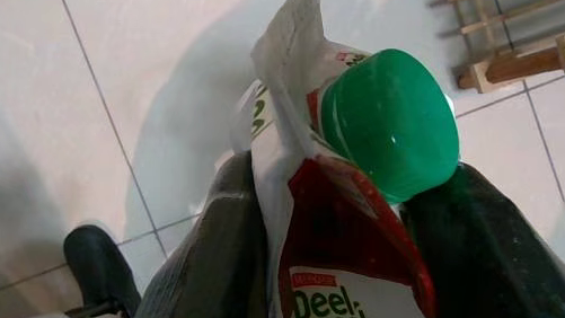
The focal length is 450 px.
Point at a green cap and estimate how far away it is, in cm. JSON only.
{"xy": [387, 118], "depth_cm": 7.3}
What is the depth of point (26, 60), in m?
0.62
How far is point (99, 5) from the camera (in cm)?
62.6
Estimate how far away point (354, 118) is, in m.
0.08
